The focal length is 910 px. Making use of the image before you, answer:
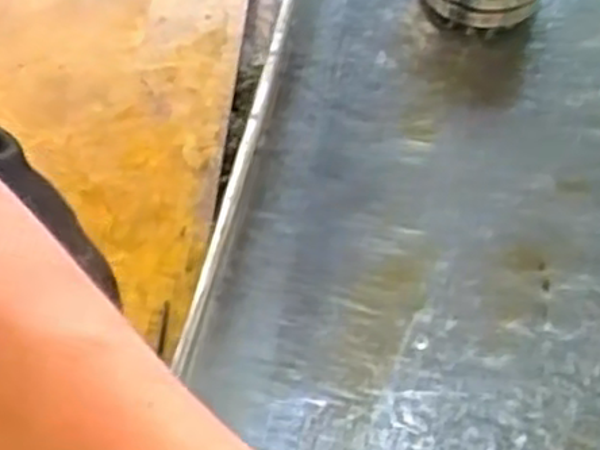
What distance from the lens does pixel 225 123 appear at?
0.94 metres

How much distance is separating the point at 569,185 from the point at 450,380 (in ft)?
0.73

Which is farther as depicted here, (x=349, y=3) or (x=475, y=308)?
(x=349, y=3)

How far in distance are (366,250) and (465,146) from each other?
13.9 centimetres

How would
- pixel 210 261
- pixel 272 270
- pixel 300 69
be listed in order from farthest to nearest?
pixel 300 69
pixel 272 270
pixel 210 261

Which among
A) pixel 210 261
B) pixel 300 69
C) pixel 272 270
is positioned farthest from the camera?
pixel 300 69

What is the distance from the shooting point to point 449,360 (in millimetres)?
719

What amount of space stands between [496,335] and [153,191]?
1.211 feet

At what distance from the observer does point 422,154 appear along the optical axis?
805 mm

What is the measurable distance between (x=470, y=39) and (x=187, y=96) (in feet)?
0.98

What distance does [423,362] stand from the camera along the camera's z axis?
2.349 feet

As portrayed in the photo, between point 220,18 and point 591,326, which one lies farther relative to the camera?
point 220,18

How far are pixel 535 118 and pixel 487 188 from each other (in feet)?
0.33

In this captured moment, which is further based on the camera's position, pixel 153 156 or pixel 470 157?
pixel 153 156

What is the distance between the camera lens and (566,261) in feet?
2.54

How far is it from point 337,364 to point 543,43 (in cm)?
40.2

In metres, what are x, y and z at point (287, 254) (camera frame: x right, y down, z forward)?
(-0.011, 0.024, 0.750)

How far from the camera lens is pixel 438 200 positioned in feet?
2.58

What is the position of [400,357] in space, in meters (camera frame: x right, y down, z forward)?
(0.079, 0.103, 0.716)

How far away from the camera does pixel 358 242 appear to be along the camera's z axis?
2.513 feet

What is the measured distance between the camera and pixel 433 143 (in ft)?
2.65

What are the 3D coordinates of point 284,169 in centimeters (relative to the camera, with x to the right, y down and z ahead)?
(-1.3, -4.7, 78.1)

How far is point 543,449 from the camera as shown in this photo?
0.69 m
